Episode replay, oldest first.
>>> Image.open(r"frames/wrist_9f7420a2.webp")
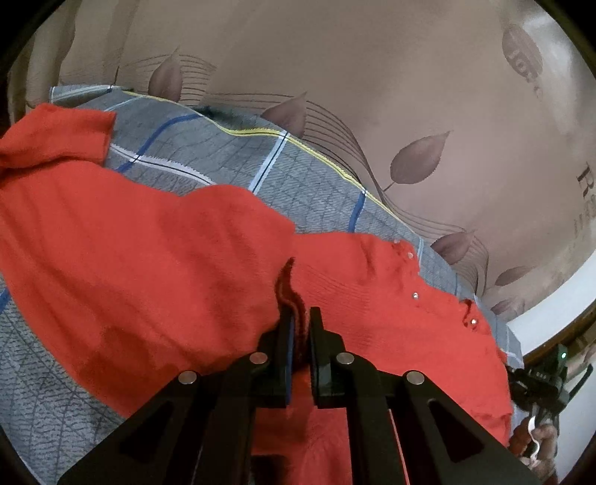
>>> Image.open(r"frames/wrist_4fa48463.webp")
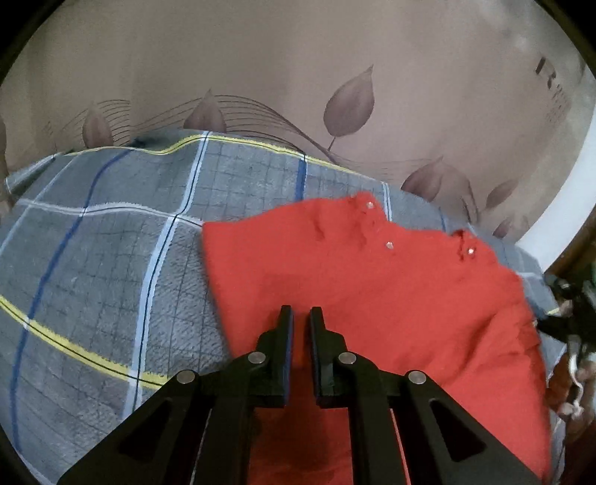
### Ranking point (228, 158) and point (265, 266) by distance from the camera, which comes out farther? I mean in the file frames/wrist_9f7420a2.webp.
point (228, 158)

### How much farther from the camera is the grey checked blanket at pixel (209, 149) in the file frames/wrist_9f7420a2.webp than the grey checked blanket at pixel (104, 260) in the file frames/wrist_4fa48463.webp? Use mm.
62

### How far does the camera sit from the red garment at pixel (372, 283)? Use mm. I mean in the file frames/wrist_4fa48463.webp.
157

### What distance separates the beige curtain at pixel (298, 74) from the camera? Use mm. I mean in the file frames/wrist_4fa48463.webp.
173

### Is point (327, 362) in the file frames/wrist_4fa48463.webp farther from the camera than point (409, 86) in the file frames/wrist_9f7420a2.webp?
No

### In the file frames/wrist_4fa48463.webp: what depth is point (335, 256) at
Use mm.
163

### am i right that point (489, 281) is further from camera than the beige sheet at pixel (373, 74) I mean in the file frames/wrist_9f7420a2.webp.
Yes

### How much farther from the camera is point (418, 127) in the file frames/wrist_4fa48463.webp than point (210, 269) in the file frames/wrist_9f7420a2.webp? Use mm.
97

